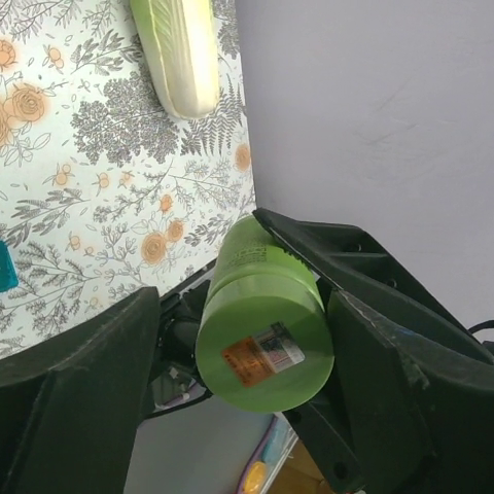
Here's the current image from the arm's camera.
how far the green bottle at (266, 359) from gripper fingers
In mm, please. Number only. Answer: 23
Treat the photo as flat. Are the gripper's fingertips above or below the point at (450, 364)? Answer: above
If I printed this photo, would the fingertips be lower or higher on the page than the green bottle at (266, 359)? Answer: higher
